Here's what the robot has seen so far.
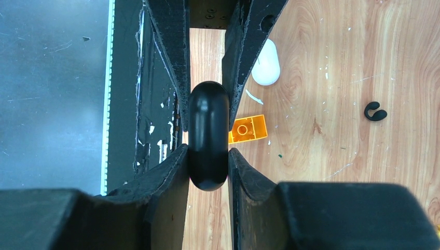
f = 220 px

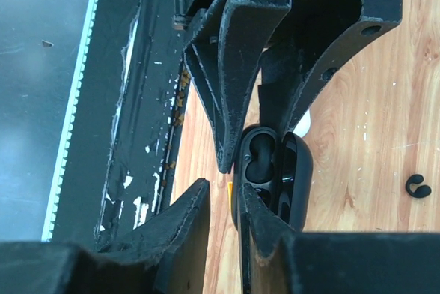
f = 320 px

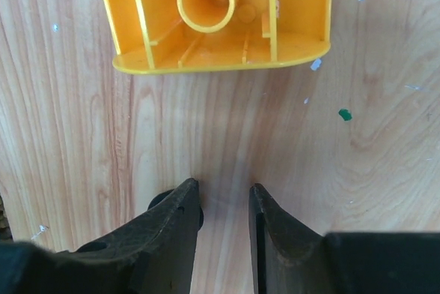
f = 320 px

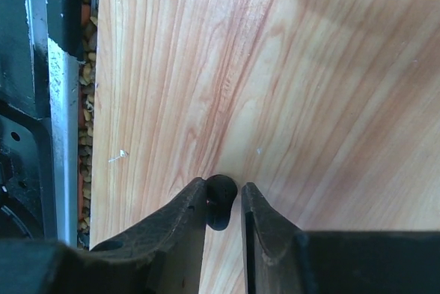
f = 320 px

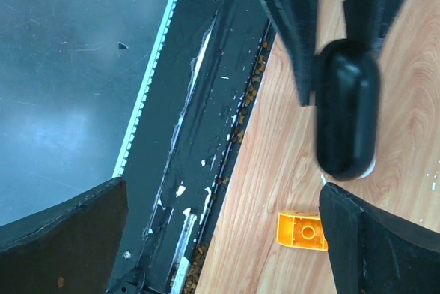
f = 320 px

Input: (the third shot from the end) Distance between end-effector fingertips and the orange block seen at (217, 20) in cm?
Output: About 8.8 cm from the orange block seen at (217, 20).
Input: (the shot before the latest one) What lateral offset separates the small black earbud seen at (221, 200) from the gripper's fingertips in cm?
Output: It comes to 0.1 cm to the left.
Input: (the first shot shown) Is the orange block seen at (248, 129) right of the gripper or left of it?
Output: Should be right.
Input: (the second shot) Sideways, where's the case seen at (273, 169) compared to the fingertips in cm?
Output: 2.7 cm to the right.
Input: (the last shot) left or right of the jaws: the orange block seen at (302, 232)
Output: Right, I think.
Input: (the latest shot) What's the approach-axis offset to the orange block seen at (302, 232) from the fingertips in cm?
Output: About 6.1 cm.
